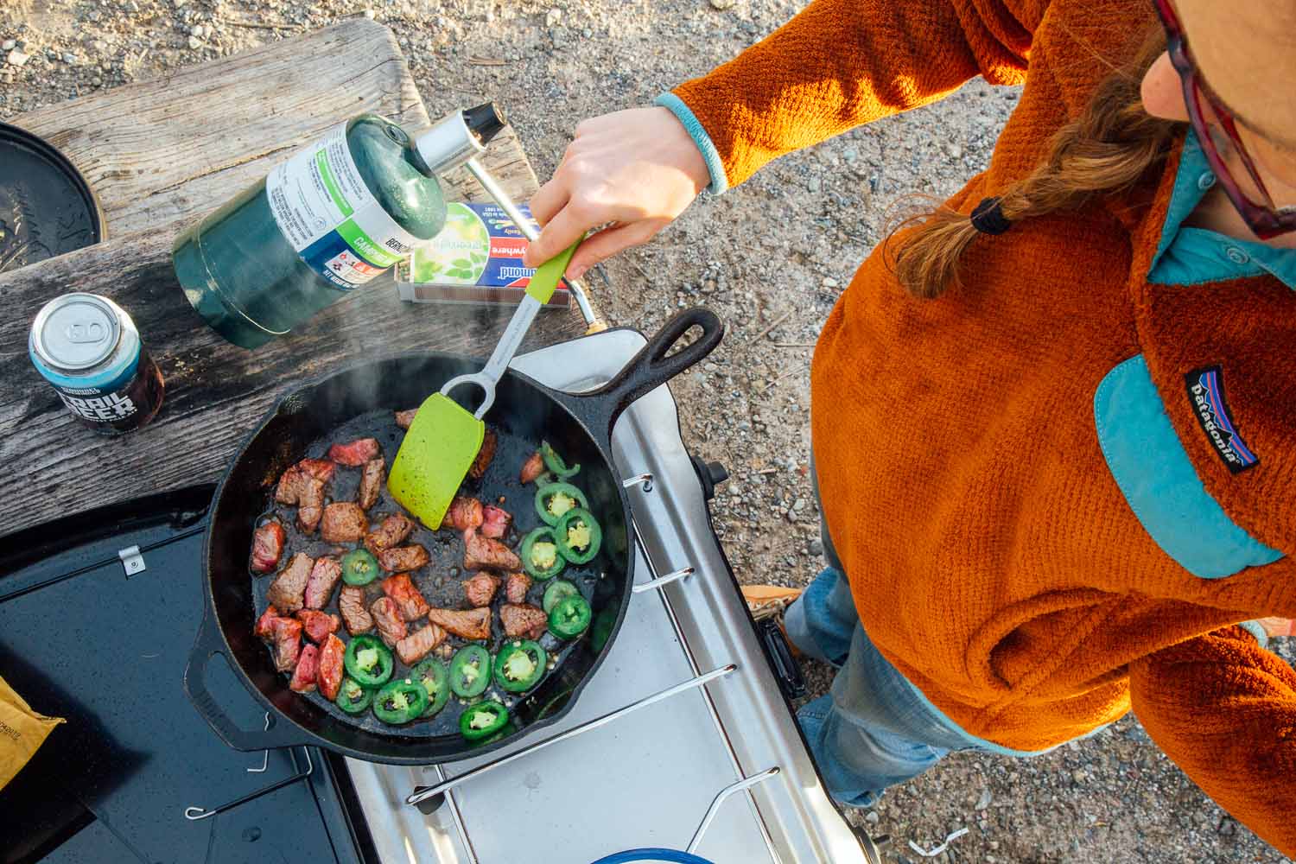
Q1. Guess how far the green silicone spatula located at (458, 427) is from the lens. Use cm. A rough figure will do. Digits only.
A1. 69

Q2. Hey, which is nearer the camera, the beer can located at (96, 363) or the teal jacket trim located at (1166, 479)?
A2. teal jacket trim

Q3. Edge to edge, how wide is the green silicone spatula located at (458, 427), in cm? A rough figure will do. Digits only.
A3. 4

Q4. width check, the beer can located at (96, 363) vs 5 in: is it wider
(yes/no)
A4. No

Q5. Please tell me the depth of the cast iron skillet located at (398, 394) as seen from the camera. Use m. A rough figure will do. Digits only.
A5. 0.75

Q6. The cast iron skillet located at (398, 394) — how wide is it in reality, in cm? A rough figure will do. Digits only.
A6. 30

